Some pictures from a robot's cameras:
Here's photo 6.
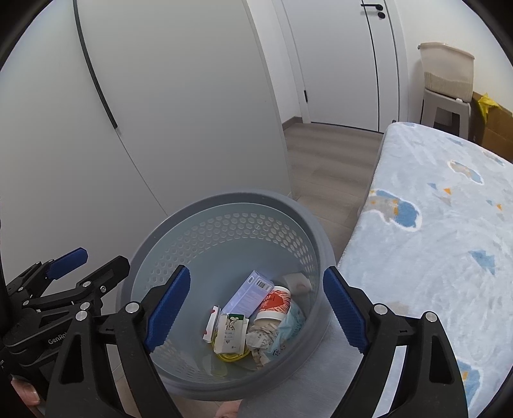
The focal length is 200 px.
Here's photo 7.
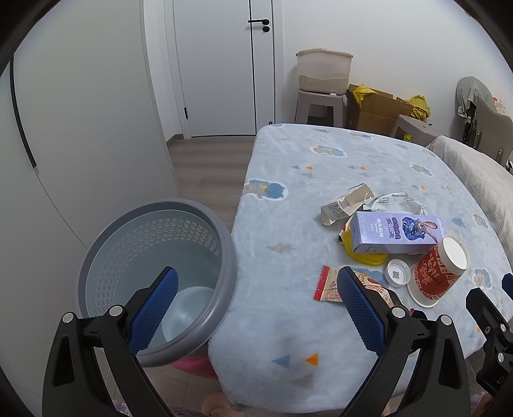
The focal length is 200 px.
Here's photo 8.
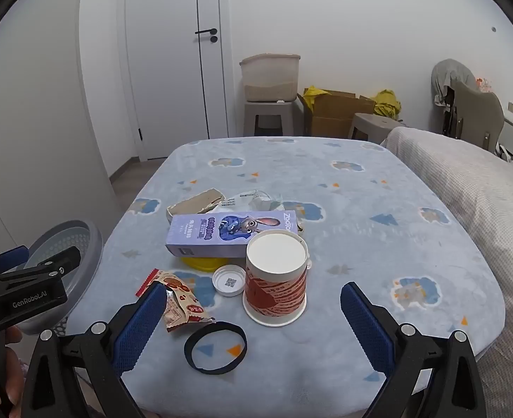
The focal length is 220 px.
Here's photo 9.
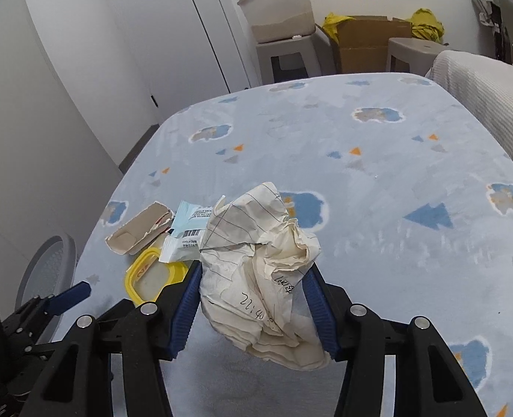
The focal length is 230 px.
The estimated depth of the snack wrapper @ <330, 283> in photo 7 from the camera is 214 mm.
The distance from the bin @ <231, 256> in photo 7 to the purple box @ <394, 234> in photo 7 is 197 mm.
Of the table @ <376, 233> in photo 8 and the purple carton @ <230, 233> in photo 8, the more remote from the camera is the table.
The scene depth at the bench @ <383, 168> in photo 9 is 232 mm.
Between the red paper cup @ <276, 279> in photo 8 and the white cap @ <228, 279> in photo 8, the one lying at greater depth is the white cap.
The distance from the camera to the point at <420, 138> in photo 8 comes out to 544 mm.
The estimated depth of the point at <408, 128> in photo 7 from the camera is 748 mm.
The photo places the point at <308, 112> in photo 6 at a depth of 1538 mm.
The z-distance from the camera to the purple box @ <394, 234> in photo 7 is 192 mm.
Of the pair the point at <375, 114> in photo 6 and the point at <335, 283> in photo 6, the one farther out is the point at <375, 114> in photo 6.
